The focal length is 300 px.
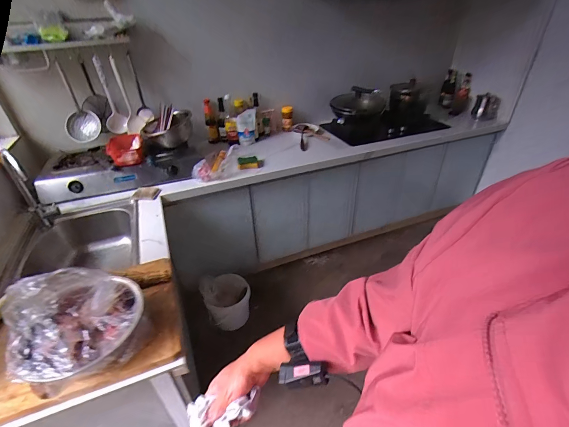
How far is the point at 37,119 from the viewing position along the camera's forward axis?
1498 millimetres

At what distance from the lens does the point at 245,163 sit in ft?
5.108

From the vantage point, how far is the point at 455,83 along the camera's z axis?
2.379 metres

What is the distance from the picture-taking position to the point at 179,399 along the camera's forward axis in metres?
0.917

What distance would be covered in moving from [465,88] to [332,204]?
4.796 feet

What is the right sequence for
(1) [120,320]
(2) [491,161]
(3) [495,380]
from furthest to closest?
(2) [491,161], (1) [120,320], (3) [495,380]

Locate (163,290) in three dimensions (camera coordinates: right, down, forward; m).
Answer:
(-0.340, 0.216, 0.848)

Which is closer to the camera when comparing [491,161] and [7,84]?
[7,84]

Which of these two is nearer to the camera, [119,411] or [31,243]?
[119,411]

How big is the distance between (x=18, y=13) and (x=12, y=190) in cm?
79.1

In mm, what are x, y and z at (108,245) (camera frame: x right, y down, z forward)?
(-795, 147, 1361)

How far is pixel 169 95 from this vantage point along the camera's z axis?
1718mm

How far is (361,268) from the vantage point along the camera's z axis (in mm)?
2185

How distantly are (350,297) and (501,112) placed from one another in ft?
7.890

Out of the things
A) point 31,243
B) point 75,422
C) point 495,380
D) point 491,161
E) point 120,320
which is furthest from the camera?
point 491,161

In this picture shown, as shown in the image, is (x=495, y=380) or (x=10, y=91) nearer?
(x=495, y=380)

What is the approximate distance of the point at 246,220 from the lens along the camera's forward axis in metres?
1.764

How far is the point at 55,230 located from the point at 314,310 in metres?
1.242

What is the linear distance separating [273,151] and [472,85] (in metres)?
1.728

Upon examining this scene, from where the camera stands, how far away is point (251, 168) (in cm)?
152.3

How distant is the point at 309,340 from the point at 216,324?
1.283 m

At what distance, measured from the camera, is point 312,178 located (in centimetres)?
171.8

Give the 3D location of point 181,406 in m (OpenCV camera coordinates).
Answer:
(-0.321, 0.600, 0.934)
